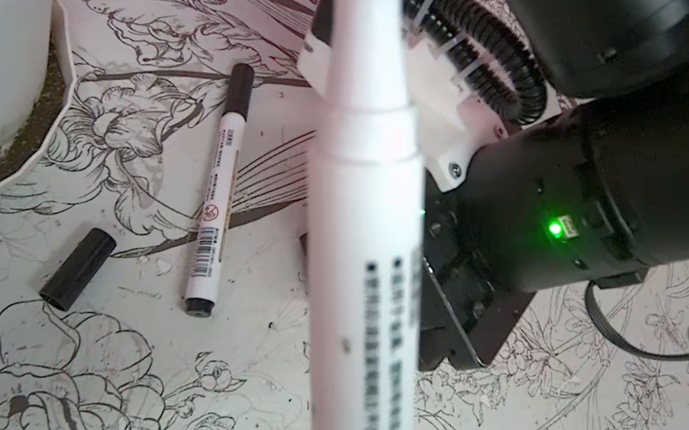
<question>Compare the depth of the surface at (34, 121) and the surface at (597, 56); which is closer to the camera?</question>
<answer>the surface at (597, 56)</answer>
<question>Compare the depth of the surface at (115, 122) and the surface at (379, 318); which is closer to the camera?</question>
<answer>the surface at (379, 318)</answer>
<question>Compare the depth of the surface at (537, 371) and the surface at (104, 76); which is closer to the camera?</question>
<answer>the surface at (104, 76)</answer>
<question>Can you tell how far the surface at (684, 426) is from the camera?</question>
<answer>37.0 centimetres</answer>
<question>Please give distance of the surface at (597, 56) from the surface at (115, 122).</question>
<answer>23.5 centimetres</answer>
